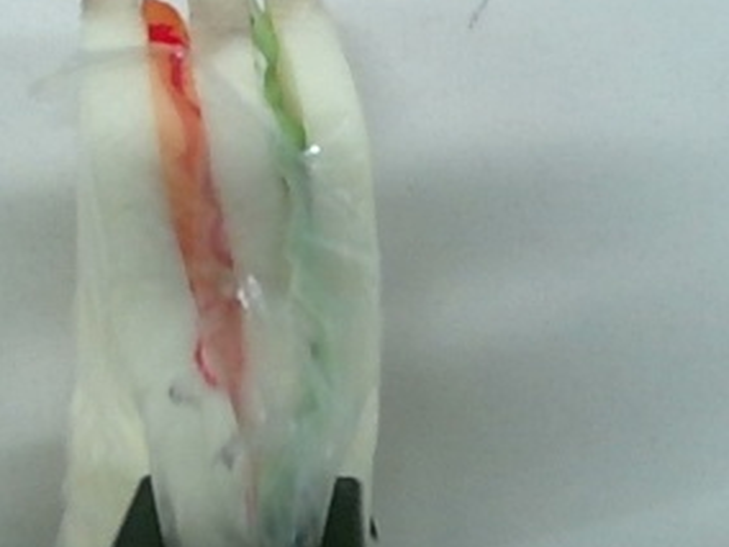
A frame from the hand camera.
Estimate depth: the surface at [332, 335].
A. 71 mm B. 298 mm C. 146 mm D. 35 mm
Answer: C. 146 mm
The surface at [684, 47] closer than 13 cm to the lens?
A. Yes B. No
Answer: B. No
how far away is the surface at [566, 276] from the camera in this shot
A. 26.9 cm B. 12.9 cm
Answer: A. 26.9 cm
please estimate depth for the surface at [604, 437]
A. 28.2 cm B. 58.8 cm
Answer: A. 28.2 cm
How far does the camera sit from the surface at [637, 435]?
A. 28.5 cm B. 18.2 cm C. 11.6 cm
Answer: A. 28.5 cm
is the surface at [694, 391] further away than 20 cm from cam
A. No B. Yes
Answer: B. Yes
